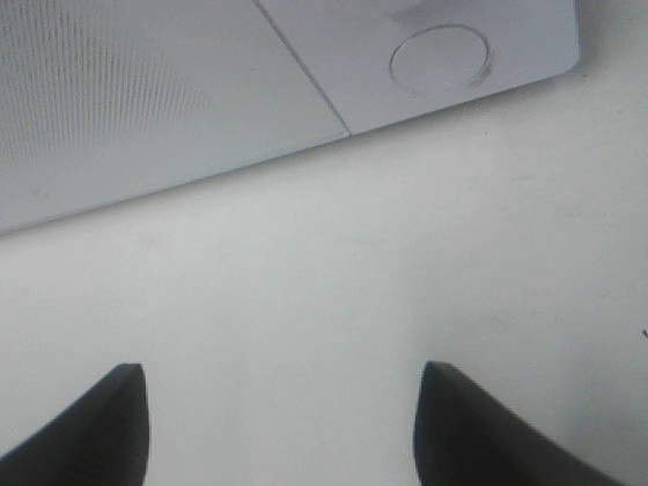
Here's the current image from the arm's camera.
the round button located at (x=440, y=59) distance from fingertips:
0.154 meters
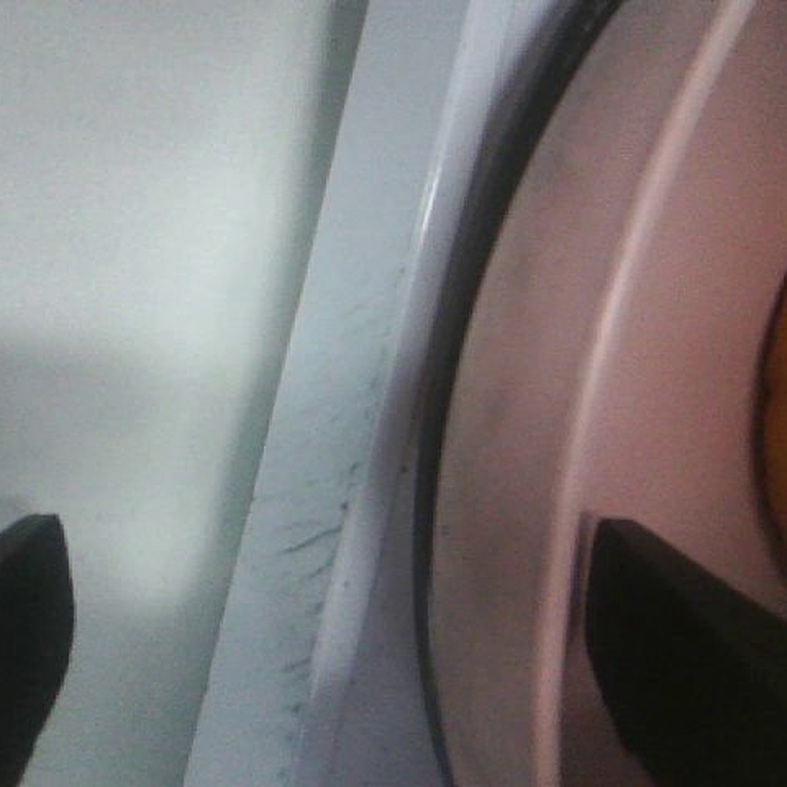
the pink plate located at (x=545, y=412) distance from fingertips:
0.048 meters
